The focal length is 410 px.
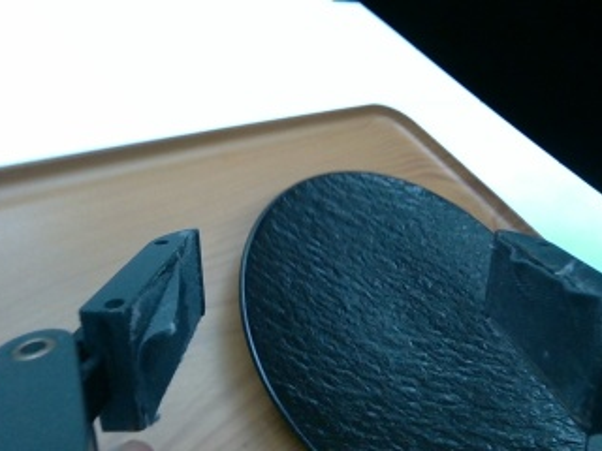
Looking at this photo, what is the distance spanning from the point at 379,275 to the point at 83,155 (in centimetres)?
19.1

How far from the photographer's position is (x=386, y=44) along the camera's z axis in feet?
1.76

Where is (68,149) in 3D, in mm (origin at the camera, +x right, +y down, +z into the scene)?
(-138, -45, 246)

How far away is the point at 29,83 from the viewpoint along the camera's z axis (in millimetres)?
270

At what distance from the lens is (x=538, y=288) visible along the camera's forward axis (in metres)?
0.08

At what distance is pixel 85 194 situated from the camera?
23.7cm

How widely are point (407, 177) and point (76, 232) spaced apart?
0.835ft

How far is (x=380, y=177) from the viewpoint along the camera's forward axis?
289 mm

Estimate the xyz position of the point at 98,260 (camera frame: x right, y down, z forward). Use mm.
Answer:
(-104, 18, 213)

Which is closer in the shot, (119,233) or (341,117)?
(119,233)

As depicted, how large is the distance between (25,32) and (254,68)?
0.18 m

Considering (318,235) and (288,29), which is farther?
(288,29)

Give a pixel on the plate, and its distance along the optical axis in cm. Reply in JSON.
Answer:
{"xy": [403, 318], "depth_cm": 23.3}

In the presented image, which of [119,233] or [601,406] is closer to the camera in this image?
[601,406]

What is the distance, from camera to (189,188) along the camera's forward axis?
265 mm

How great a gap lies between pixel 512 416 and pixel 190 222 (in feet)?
0.69

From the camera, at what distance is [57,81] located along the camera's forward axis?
0.28 meters

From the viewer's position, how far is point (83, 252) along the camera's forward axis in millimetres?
213
